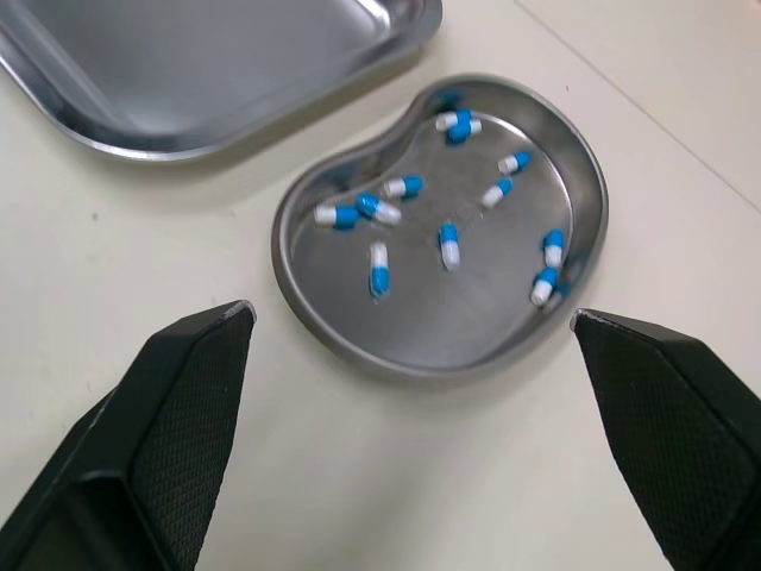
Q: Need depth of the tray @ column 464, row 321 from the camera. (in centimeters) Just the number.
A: 20.7
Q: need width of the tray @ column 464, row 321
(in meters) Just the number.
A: 0.113
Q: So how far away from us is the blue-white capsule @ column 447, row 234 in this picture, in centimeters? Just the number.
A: 22.0
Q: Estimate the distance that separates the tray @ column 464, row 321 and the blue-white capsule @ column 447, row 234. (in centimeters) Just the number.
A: 4.3
